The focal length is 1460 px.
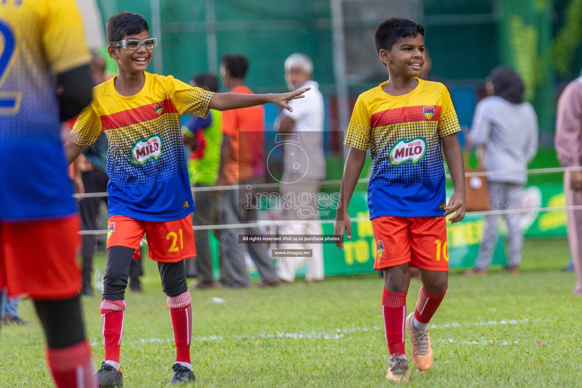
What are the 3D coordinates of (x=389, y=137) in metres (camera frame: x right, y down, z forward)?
(0.52, -0.30, 7.73)

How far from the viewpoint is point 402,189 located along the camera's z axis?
25.0 feet

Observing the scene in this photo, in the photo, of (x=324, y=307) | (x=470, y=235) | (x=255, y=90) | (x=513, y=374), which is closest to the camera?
(x=513, y=374)

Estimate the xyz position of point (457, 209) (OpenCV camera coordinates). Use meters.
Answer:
(0.86, 0.08, 7.52)

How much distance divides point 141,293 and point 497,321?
5968 millimetres

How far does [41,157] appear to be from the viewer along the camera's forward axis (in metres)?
4.52

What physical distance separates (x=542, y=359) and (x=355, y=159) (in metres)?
1.53

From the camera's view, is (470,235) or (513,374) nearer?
(513,374)

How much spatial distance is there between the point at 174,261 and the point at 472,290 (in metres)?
7.47

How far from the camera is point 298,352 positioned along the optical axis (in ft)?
30.3

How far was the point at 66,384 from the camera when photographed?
4797mm

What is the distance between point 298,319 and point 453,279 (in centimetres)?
523

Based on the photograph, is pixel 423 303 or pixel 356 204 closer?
pixel 423 303

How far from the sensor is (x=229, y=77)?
1673 centimetres

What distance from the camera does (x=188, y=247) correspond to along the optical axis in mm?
7918

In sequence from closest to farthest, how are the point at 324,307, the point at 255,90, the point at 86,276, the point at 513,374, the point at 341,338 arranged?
the point at 513,374
the point at 341,338
the point at 324,307
the point at 86,276
the point at 255,90

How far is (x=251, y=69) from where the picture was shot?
32.1 metres

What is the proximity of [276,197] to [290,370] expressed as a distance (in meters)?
10.7

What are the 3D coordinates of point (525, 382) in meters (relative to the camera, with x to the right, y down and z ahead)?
(1.14, 0.91, 7.10)

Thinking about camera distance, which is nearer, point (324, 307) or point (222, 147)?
point (324, 307)

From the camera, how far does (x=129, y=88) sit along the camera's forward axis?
786cm

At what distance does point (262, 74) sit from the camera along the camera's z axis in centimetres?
3228

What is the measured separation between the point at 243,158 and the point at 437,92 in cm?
896
